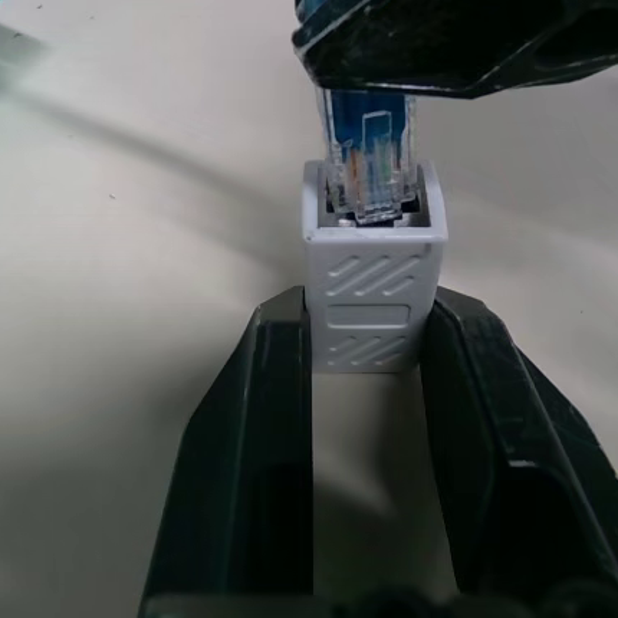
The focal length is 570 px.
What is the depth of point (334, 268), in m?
0.08
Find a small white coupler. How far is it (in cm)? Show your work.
Pixel: (372, 289)
Edge pixels: (308, 267), (440, 267)
Apparent size = 440 - 308 = 132 px
Real size ≈ 1.9 cm
Distance from the camera = focal length · real size / apparent size = 570 · 1.9 / 132 = 8.2 cm
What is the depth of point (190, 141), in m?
0.14
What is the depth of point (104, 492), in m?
0.09
